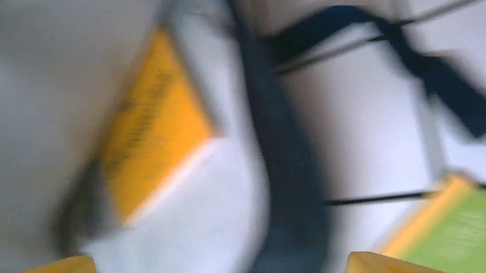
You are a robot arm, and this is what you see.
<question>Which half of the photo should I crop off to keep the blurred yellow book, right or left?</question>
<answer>Right.</answer>
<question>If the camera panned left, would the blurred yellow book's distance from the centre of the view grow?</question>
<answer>No.</answer>
